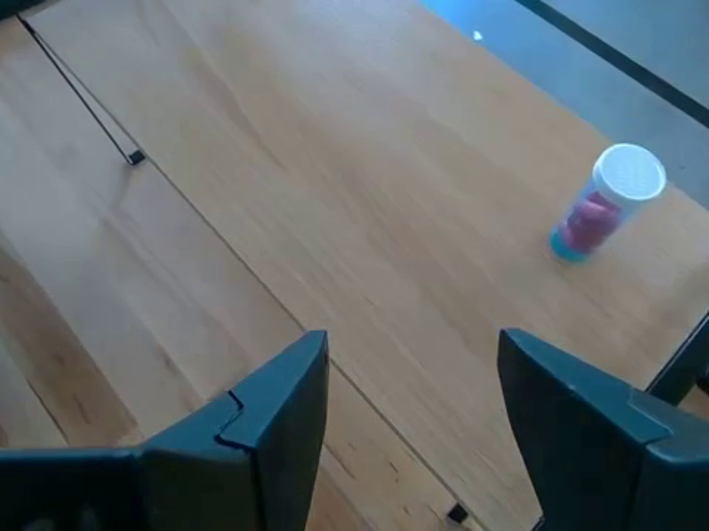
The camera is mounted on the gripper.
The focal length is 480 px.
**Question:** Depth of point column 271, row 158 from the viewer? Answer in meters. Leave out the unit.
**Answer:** 0.263

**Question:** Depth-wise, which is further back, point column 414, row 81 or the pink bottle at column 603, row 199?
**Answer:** point column 414, row 81

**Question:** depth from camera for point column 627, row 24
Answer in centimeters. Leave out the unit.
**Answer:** 172.5

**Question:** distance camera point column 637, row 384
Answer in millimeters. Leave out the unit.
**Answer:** 208

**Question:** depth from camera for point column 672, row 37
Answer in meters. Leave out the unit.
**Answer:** 1.699

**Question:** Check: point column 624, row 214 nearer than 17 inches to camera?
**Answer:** Yes.

